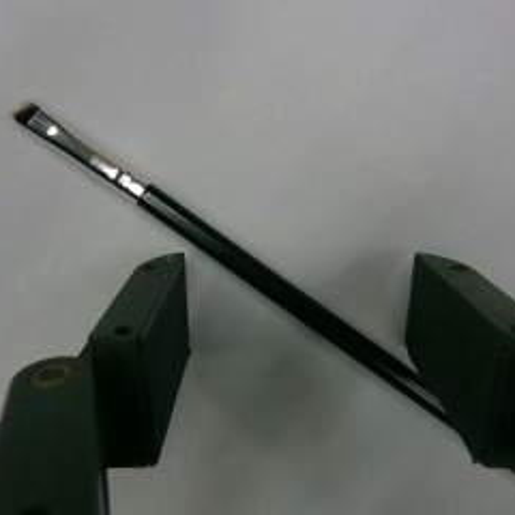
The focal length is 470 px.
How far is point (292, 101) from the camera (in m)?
0.111
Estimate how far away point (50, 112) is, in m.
0.111
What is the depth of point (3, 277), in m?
0.112
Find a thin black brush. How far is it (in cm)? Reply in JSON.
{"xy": [237, 258], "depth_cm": 11.2}
